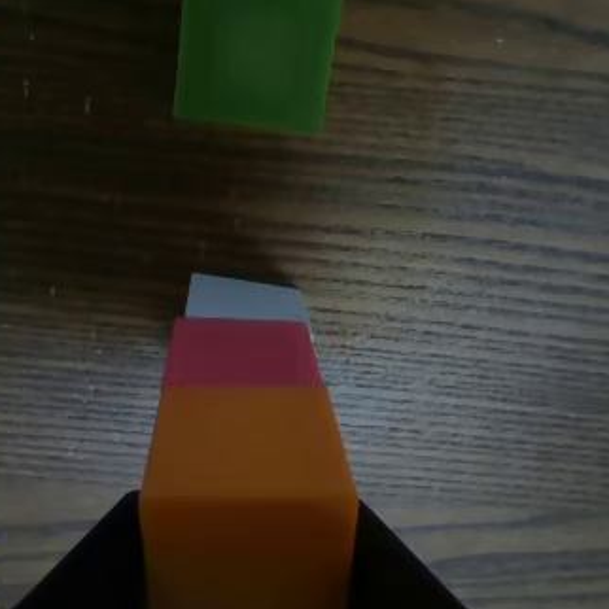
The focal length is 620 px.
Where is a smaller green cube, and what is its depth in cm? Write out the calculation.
Pixel: (260, 8)
Endpoints: (179, 36), (331, 54)
Apparent size = sqrt((331 - 179)^2 + (54 - 36)^2) = 153 px
Actual size ≈ 2.5 cm
Distance from the camera = focal length * actual size / apparent size = 620 * 2.5 / 153 = 10.1 cm
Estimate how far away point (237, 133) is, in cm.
13.0
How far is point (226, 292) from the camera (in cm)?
13.7
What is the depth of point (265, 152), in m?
0.13
